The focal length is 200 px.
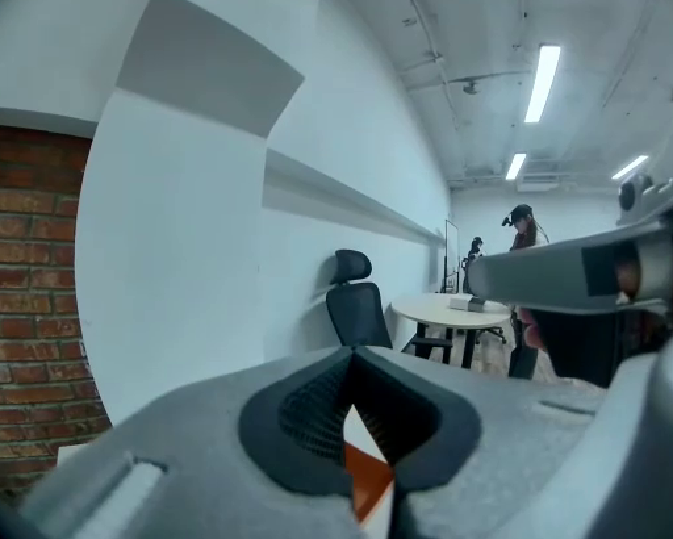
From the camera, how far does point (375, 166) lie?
106.3 centimetres

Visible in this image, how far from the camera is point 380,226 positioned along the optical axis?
151.4cm

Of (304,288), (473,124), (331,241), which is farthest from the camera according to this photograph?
(473,124)

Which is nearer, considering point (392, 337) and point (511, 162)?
point (392, 337)

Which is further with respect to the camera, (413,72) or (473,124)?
(473,124)

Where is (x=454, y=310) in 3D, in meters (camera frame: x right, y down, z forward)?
(0.886, 0.330, 1.341)

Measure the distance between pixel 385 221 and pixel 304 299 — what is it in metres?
1.02

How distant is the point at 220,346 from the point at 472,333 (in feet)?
5.03

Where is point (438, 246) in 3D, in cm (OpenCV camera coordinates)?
(192.6, -41.8, 341.9)

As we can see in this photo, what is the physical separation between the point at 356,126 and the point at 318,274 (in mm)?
805

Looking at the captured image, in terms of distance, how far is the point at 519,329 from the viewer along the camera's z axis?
1193 mm

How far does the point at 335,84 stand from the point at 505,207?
5.11 meters

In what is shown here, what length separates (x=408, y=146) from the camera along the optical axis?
1.57 metres

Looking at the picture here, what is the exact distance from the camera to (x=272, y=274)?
2.546 feet

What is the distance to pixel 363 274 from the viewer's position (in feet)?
3.86

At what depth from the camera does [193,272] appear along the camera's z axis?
39.1 cm

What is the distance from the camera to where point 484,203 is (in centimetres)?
393.2

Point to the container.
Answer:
(366, 479)
